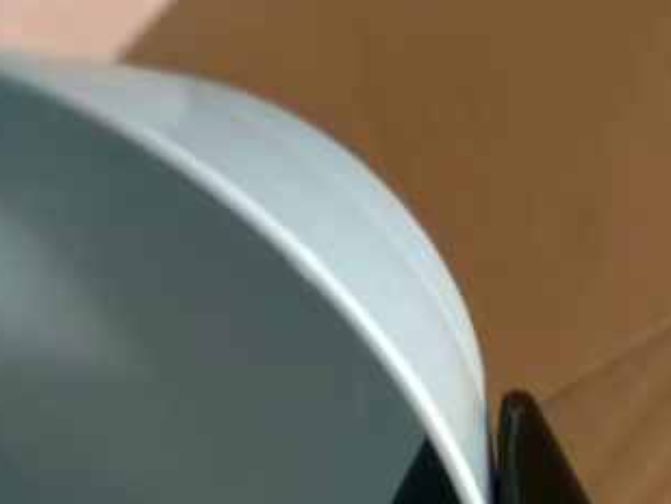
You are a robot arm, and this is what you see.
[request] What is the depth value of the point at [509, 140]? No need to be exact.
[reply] I'd say 44 centimeters.
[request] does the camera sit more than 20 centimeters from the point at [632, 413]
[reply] Yes
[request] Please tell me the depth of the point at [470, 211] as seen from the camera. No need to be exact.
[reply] Around 46 centimeters.
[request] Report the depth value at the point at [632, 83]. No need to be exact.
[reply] Looks like 39 centimeters.
